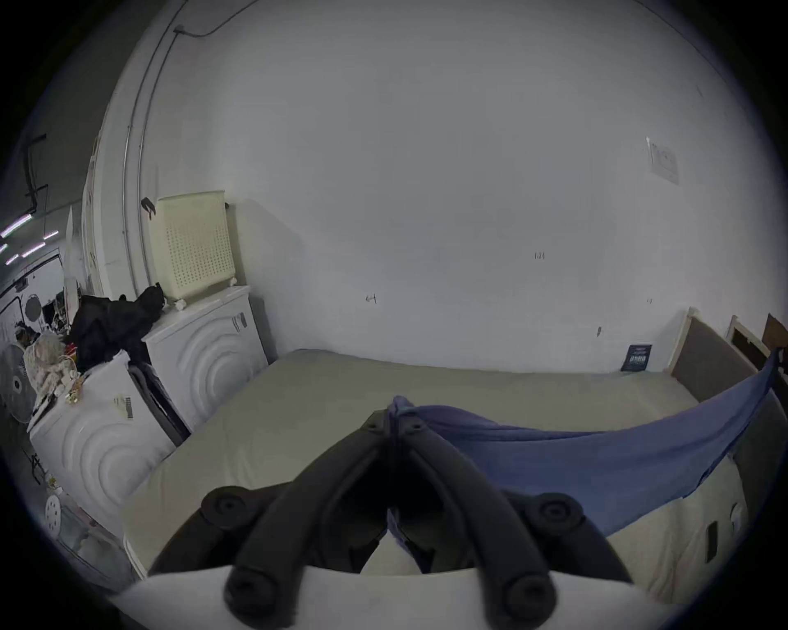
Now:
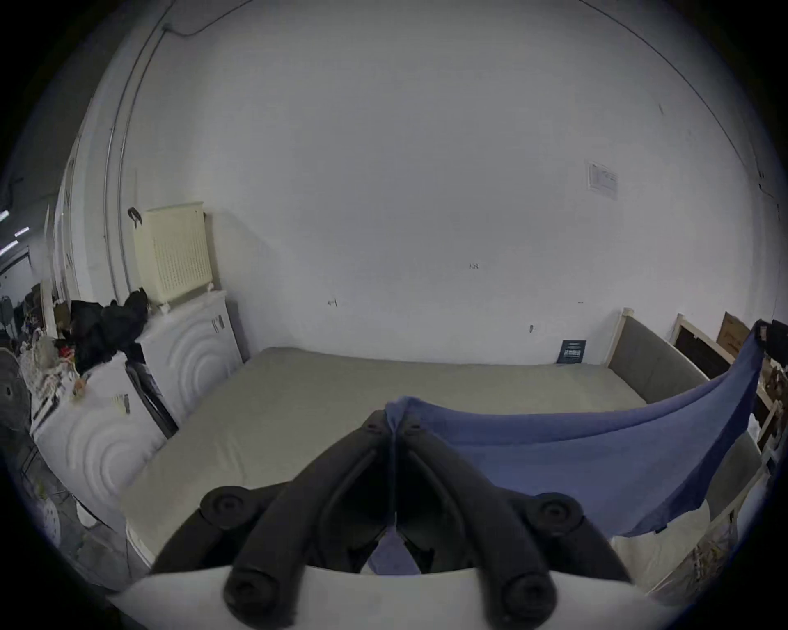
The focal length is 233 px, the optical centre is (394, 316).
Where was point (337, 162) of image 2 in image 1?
[373, 136]
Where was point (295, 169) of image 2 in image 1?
[324, 147]
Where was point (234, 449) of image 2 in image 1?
[245, 470]
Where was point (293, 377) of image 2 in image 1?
[322, 386]
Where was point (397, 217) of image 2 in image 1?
[447, 196]
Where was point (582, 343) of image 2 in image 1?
[648, 348]
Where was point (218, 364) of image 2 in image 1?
[239, 367]
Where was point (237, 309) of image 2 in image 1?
[263, 307]
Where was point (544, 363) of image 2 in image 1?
[608, 371]
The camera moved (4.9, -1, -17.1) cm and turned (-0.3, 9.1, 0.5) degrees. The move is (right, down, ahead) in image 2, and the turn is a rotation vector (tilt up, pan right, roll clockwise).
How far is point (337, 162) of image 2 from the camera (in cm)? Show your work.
In image 1: (373, 136)
Lens distortion: too large to triangulate
Depth by eye: about 84.1 cm
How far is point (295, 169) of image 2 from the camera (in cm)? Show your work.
In image 1: (324, 147)
Lens distortion: too large to triangulate
Depth by eye: about 86.5 cm
